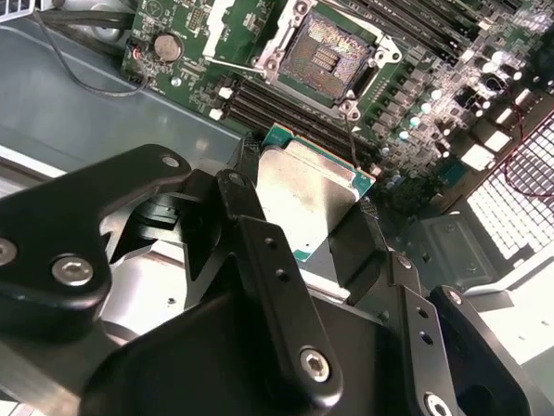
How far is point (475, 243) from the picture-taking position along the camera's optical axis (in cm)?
28.3

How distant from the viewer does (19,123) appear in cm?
20.6

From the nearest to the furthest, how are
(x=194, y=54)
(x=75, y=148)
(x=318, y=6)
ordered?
1. (x=75, y=148)
2. (x=318, y=6)
3. (x=194, y=54)

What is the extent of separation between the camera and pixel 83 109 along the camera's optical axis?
246 mm

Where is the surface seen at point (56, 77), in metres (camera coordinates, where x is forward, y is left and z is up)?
(0.256, 0.156, 0.092)

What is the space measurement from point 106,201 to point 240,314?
3.8 cm

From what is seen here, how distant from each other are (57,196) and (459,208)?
0.32m

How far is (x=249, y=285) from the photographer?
78mm

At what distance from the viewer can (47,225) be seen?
0.07 meters

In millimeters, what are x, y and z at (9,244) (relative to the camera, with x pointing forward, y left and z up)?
(61, 45, -6)

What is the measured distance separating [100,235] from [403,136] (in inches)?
11.51

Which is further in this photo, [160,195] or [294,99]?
[294,99]

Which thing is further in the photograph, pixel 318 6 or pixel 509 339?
pixel 509 339

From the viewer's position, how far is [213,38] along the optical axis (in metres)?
0.23

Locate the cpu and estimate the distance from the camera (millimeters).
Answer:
(307, 201), 153 millimeters

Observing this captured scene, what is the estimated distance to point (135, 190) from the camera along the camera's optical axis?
8.8cm

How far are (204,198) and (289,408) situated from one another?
66 millimetres

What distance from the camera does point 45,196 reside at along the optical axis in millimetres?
73
